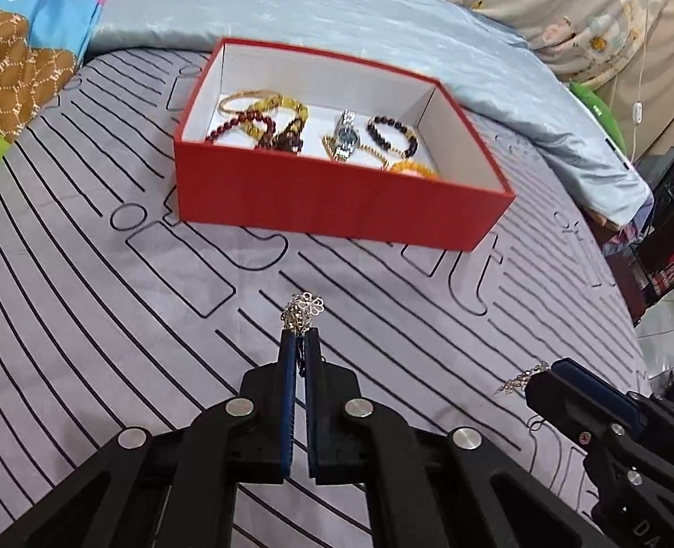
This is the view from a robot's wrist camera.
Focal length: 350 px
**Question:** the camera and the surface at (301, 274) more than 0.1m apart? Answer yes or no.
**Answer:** Yes.

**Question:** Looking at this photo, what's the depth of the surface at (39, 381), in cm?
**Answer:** About 13.0cm.

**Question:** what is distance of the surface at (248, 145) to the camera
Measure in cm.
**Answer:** About 27.0cm.

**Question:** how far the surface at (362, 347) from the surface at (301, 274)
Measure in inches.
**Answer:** About 2.3in.

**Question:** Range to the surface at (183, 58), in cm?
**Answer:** About 33.2cm.

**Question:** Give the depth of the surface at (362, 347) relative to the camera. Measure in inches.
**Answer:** About 8.0in.

